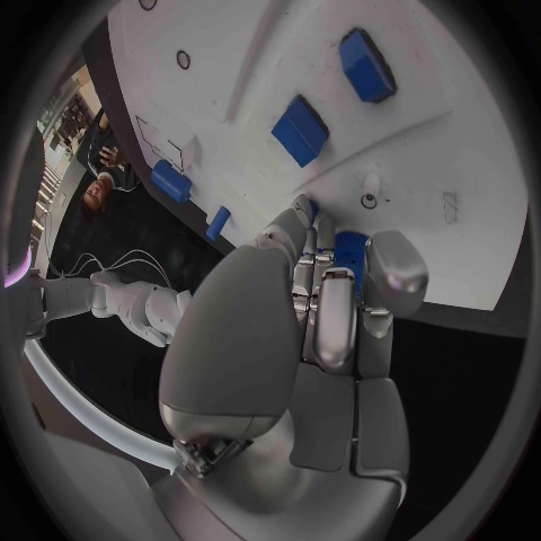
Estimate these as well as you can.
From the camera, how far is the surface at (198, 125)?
around 4.1 in
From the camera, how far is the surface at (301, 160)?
around 2.6 in
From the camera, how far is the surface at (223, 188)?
around 6.3 in
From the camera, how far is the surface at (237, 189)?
around 6.2 in
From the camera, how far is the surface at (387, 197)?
around 3.0 in
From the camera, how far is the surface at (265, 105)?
around 2.5 in
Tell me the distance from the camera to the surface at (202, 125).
around 4.1 in
